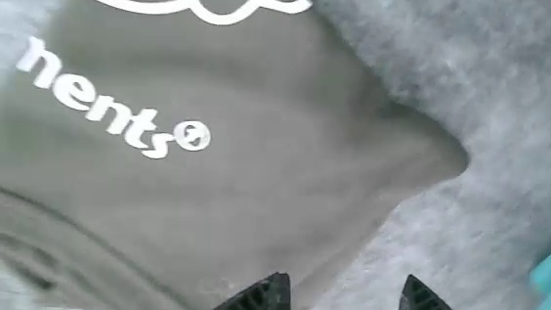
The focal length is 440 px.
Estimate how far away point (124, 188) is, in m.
0.208
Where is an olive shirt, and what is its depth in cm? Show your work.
Position in the image: (196, 176)
Edges: (46, 26), (322, 290)
Apparent span = sqrt((322 - 46)^2 + (290 - 26)^2) = 382 px
Physical span: about 16.9 cm
Distance = focal length * physical span / apparent span = 440 * 16.9 / 382 = 19.5 cm
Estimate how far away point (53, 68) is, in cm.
18.7
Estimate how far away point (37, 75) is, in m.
0.188
